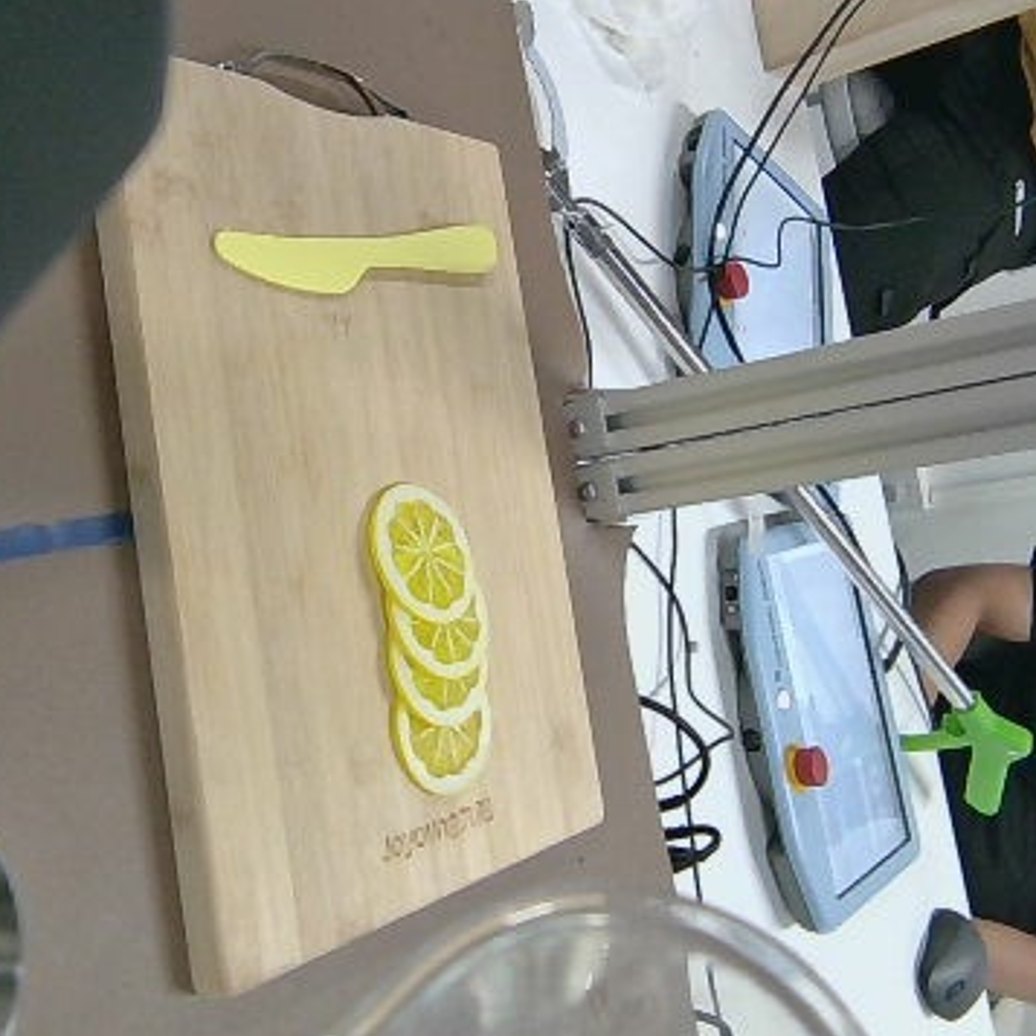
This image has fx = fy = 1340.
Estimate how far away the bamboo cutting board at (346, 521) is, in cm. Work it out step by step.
True size ≈ 32.2 cm
Edges: (291, 100), (399, 914)
Size in the image = sqrt((399 - 291)^2 + (914 - 100)^2) = 821 px
Depth = focal length * true size / size in the image = 1340 * 32.2 / 821 = 52.6 cm
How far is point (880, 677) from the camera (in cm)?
114.1
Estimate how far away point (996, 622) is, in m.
1.583
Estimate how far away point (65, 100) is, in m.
0.091
